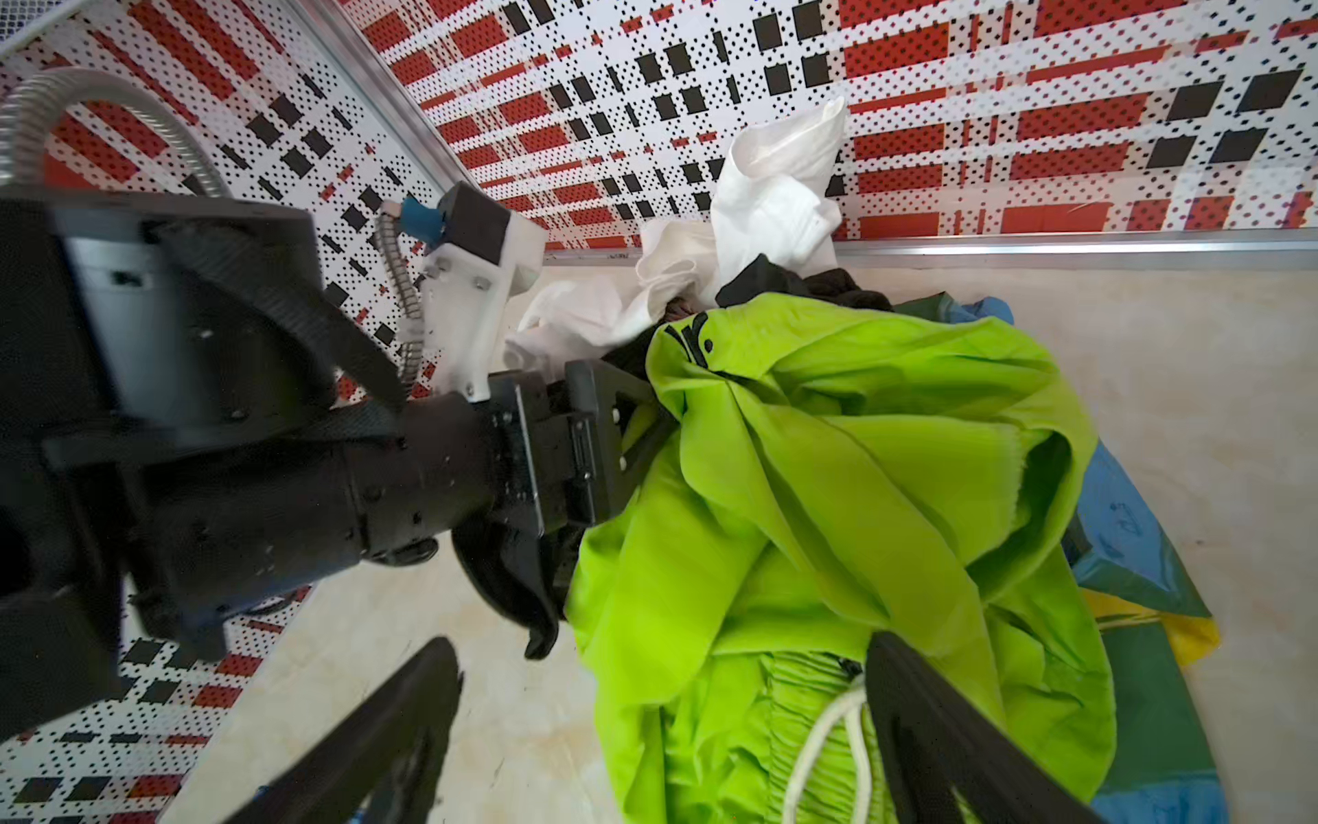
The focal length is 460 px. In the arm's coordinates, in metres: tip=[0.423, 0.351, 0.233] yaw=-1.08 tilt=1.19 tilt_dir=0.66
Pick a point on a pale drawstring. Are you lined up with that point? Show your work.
Pale drawstring: at (812, 744)
Spot straight below the gripper: (791, 737)
Gap right in the picture: about 0.008 m
Gap up in the picture: about -0.002 m
Picture right, in the arm's axes = (cos(yaw), sin(yaw)) = (cos(-1.08), sin(-1.08)) = (0.471, -0.882)
Picture up, in the arm's axes = (-sin(yaw), cos(yaw)) = (0.882, 0.471)
Move = gap right * picture right + gap up * picture up = 0.008 * (0.471, -0.882) + (-0.002) * (0.882, 0.471) = (0.002, -0.008) m
Target = tip + move = (0.423, 0.351) + (0.002, -0.008) = (0.425, 0.343) m
Length of the move = sqrt(0.002^2 + (-0.008)^2) = 0.008 m
Lined up (within 0.02 m)? 0.008 < 0.02, so yes
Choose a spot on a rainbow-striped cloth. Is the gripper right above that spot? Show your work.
Rainbow-striped cloth: at (1126, 556)
Spot straight below the gripper: (791, 737)
Gap right in the picture: about 0.164 m
Gap up in the picture: about 0.065 m
Picture right, in the arm's axes = (cos(yaw), sin(yaw)) = (cos(-1.08), sin(-1.08)) = (0.471, -0.882)
Picture up, in the arm's axes = (-sin(yaw), cos(yaw)) = (0.882, 0.471)
Move = gap right * picture right + gap up * picture up = 0.164 * (0.471, -0.882) + 0.065 * (0.882, 0.471) = (0.135, -0.114) m
Target = tip + move = (0.423, 0.351) + (0.135, -0.114) = (0.558, 0.237) m
Length of the move = sqrt(0.135^2 + (-0.114)^2) = 0.177 m
Lined up (within 0.02 m)? 0.177 >= 0.02, so no
